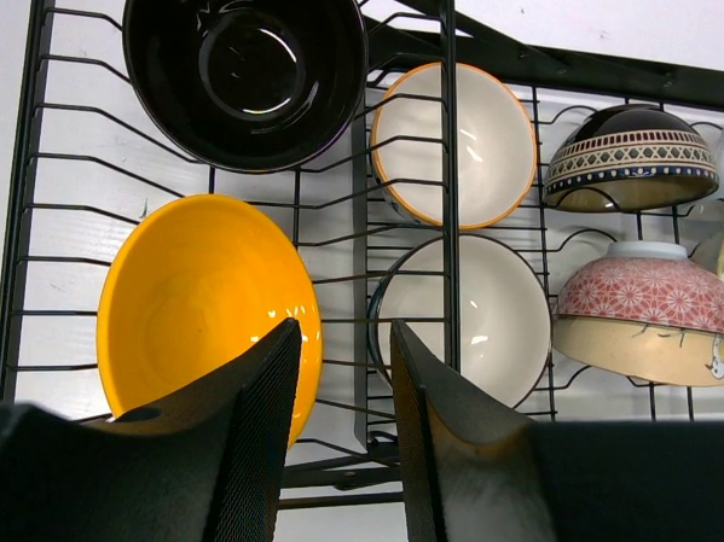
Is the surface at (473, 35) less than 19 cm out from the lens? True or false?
False
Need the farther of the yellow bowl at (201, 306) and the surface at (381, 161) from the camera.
surface at (381, 161)
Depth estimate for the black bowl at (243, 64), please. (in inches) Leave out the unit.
10.4
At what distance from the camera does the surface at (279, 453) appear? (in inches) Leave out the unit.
4.6
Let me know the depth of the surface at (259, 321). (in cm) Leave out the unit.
25.0
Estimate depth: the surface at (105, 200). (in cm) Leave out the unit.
33.0
